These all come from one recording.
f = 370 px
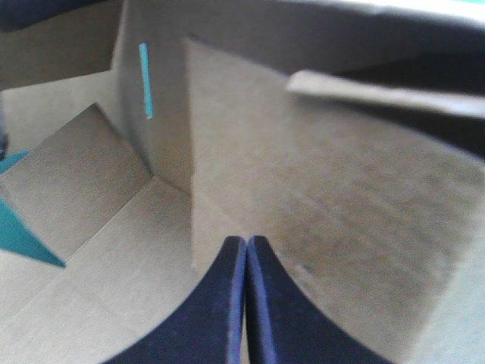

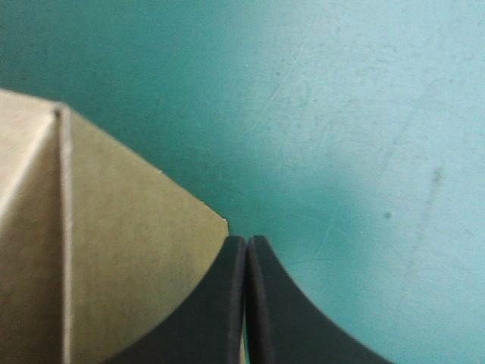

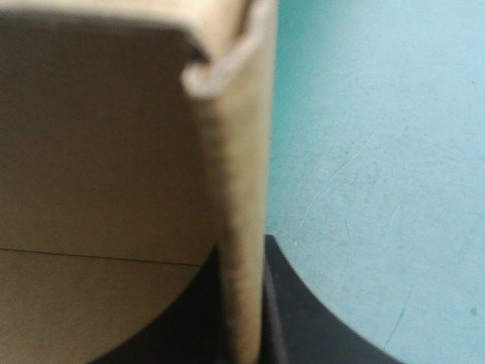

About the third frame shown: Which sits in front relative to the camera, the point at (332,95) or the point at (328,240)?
The point at (328,240)
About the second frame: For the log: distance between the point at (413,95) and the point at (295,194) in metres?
0.097 m
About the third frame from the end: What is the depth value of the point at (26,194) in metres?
0.320 m
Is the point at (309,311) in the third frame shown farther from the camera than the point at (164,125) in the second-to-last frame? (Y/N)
N
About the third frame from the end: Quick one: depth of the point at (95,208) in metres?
0.345 m
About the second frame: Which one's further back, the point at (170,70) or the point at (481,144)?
The point at (170,70)
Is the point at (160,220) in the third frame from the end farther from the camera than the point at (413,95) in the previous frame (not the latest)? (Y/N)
Y
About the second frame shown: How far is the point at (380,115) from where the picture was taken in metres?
0.241 m
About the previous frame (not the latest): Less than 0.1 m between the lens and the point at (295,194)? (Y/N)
N
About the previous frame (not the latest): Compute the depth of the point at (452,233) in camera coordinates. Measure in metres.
0.230 m
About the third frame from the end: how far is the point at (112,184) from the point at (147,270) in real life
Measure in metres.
0.094 m
